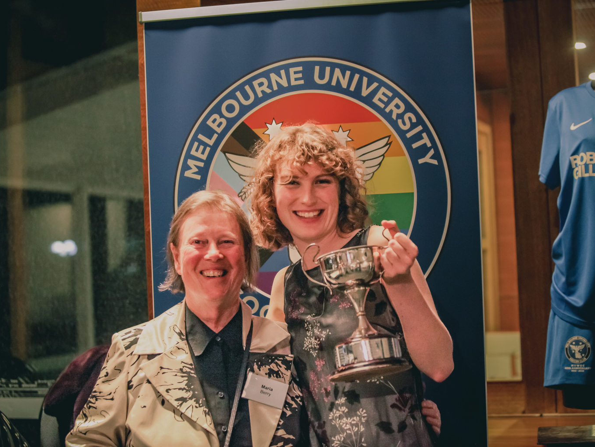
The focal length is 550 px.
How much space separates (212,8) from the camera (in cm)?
237

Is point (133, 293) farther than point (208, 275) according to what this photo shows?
Yes

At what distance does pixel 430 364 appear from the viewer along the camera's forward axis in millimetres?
2051

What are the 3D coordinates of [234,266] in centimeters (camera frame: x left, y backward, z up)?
(22, -195, -15)

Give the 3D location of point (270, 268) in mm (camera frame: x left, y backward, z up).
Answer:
(110, -2286, -185)

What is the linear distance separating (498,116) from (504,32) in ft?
1.55

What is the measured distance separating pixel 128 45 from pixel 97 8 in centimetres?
30

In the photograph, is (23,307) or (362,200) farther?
(23,307)

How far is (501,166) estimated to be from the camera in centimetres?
312

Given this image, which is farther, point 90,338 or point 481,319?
point 90,338

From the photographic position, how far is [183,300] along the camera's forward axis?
6.99 feet

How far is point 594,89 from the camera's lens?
230 centimetres

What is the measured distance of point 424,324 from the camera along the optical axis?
1.96 m

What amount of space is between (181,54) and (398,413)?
1701 millimetres

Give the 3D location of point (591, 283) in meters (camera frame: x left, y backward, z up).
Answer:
(-1.16, -2.18, -0.24)

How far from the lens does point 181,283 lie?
218 centimetres

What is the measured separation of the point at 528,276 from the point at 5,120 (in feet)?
11.1

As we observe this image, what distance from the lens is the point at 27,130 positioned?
362cm

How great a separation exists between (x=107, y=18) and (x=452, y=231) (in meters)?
2.62

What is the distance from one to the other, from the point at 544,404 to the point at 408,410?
4.78 feet

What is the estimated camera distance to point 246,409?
185 centimetres

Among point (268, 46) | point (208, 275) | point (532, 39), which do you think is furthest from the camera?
point (532, 39)

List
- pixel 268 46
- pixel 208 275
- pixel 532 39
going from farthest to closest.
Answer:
pixel 532 39
pixel 268 46
pixel 208 275
